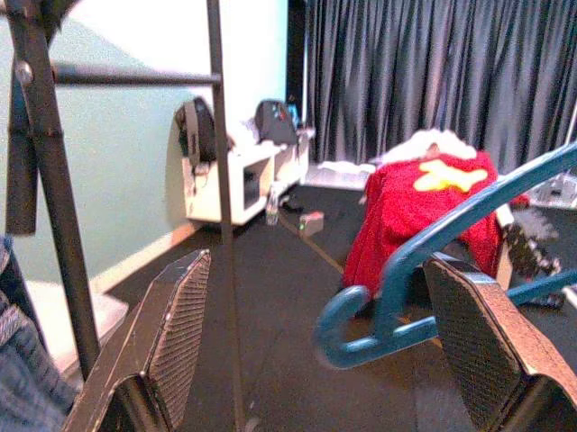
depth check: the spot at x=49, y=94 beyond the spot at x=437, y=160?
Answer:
no
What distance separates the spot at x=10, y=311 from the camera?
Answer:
~9.4 in
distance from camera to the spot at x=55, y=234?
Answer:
~11.1 in
